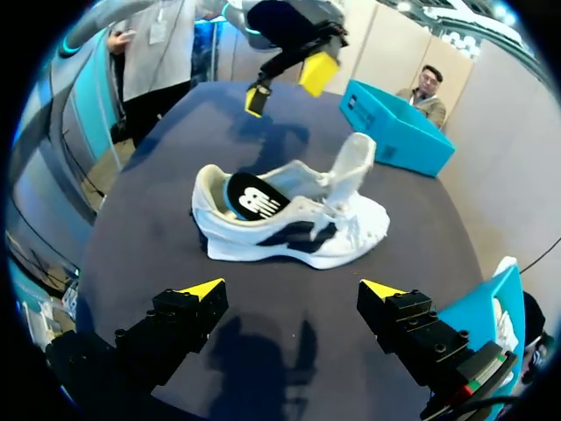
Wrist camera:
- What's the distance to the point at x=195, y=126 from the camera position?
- about 414 mm
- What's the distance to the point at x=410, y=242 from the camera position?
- about 319 mm
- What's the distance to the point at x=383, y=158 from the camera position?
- about 445 mm
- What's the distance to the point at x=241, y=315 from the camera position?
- about 205 mm
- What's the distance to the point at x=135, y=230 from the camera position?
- about 229 mm
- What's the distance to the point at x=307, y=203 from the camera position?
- about 186 mm
